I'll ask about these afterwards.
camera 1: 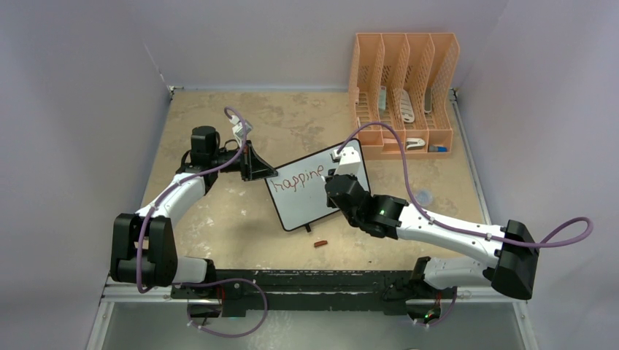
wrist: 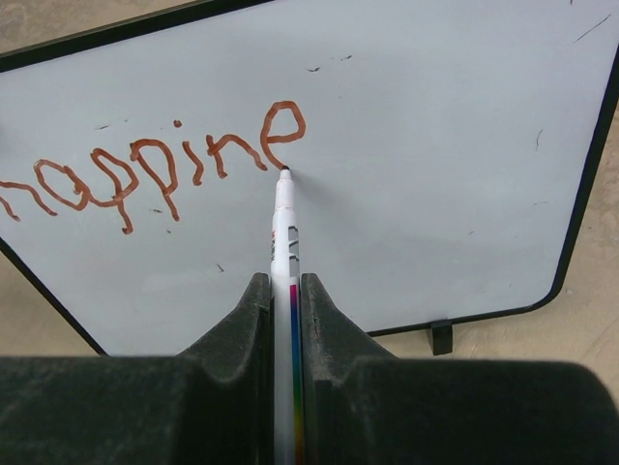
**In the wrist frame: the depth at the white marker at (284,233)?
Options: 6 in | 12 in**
6 in

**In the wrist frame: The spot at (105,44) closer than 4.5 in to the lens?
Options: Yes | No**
No

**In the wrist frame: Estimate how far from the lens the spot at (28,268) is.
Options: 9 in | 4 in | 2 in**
9 in

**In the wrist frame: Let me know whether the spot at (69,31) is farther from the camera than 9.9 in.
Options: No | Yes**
Yes

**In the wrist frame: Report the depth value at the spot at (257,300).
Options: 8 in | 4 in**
4 in

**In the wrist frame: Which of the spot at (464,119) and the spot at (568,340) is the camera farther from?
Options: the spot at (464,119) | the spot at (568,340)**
the spot at (568,340)

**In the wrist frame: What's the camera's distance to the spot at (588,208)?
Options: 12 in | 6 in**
12 in

